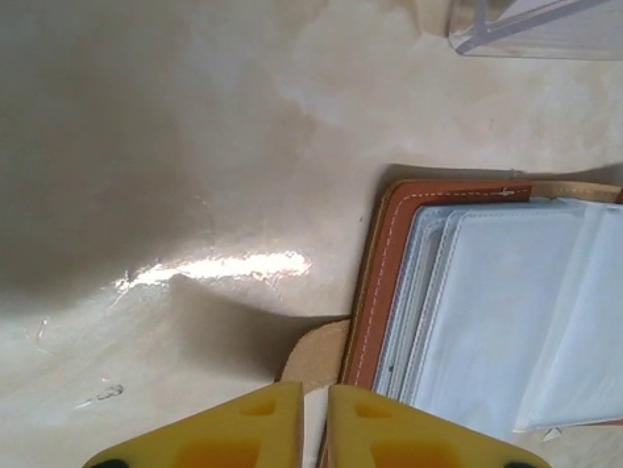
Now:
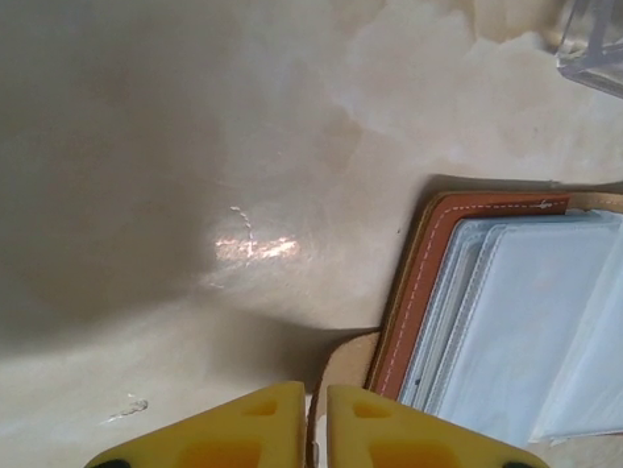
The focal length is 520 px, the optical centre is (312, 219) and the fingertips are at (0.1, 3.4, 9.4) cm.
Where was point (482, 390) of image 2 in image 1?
[458, 377]
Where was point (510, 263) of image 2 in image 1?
[474, 248]
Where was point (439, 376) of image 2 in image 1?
[412, 362]
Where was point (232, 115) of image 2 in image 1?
[187, 109]
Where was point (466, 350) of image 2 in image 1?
[438, 335]
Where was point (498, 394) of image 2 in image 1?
[475, 381]
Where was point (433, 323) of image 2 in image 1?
[402, 309]
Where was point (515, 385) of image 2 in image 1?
[492, 372]
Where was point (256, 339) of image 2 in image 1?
[226, 326]
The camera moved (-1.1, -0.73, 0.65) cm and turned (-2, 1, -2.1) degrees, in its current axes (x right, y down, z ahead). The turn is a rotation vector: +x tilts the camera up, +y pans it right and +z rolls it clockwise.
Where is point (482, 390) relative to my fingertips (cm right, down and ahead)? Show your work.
Same point in image 1: (458, 377)
Lens distortion: small
Without the rotation = (458, 377) rotated by (2, -1, 2.1) degrees = (441, 362)
Shift in x = 441 - 482 = -41 px
Pixels from centre = 441 - 312 = 129 px
Depth = (focal length * move right - pixels from centre * move ahead) / shift = (520 * (-1.1) - 129 * 0.65) / (-41) = (-572 - 83.85) / (-41) = -655.85 / (-41) = 16.0 cm
Right of the camera = (x - centre x) * depth / focal length = (482 - 312) * 16.0 / 520 = 5.2 cm
Down from the camera = (y - centre y) * depth / focal length = (390 - 219) * 16.0 / 520 = 5.3 cm
From the fingertips = (right, down, depth) - fingertips = (5.2, 5.3, 16.0) - (0.1, 3.4, 9.4) = (5.1, 1.9, 6.6) cm
Would closing now pinch that exact spot? no
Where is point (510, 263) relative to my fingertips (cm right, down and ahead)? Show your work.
Same point in image 1: (474, 248)
Lens distortion: small
Without the rotation = (474, 248) rotated by (2, -1, 2.1) degrees = (463, 235)
Shift in x = 463 - 510 = -47 px
Pixels from centre = 463 - 312 = 151 px
Depth = (focal length * move right - pixels from centre * move ahead) / shift = (520 * (-1.1) - 151 * 0.65) / (-47) = (-572 - 98.15) / (-47) = -670.15 / (-47) = 14.3 cm
Right of the camera = (x - centre x) * depth / focal length = (510 - 312) * 14.3 / 520 = 5.4 cm
Down from the camera = (y - centre y) * depth / focal length = (263 - 219) * 14.3 / 520 = 1.2 cm
From the fingertips = (right, down, depth) - fingertips = (5.4, 1.2, 14.3) - (0.1, 3.4, 9.4) = (5.3, -2.2, 4.9) cm
Would closing now pinch that exact spot? no
